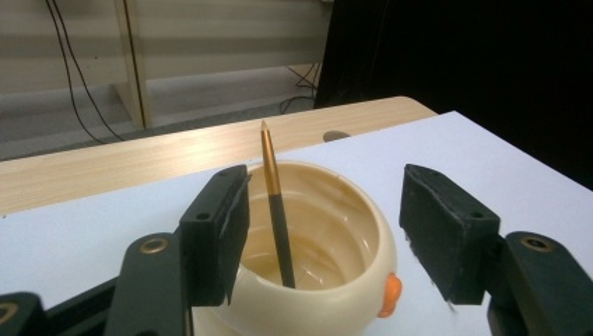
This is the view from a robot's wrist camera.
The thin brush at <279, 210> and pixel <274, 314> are 5.6 cm apart.
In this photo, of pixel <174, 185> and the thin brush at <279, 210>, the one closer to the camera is the thin brush at <279, 210>.
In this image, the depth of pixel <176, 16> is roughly 119.4 cm.
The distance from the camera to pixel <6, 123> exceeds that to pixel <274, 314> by 104.1 cm.
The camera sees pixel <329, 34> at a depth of 124.0 cm.
